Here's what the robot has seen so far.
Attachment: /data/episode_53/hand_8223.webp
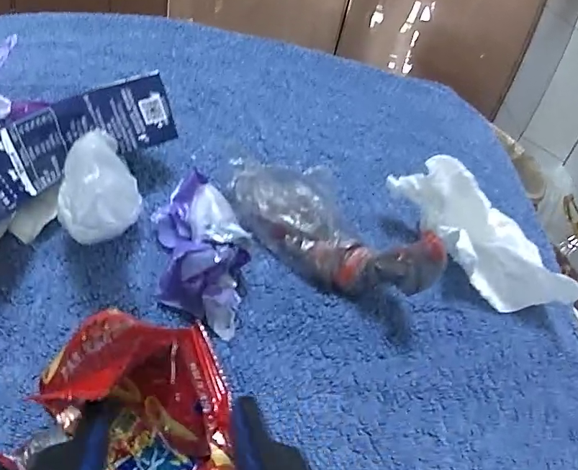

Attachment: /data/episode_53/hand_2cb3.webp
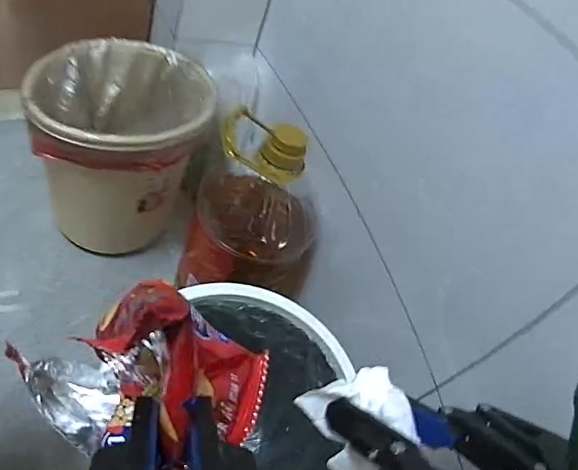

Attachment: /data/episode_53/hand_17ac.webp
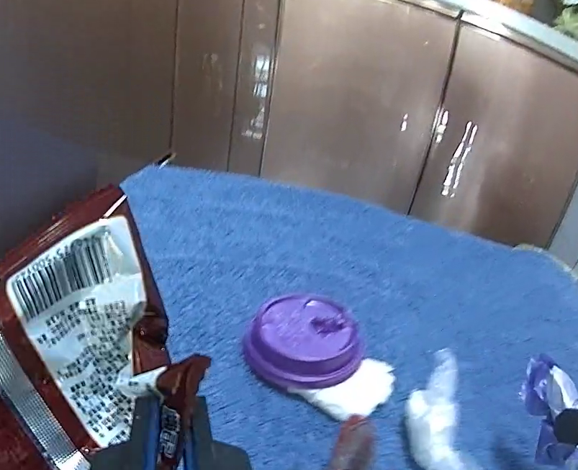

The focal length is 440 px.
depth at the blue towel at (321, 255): 408 mm
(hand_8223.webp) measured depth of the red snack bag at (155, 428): 104 mm
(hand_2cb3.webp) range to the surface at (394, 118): 445 mm
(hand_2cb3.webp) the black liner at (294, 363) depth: 453 mm
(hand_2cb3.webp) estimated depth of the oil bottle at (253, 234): 529 mm
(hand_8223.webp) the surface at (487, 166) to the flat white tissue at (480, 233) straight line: 152 mm
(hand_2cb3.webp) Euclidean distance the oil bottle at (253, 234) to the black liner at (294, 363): 162 mm
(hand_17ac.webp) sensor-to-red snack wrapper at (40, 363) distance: 103 mm
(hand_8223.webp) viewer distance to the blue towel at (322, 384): 177 mm
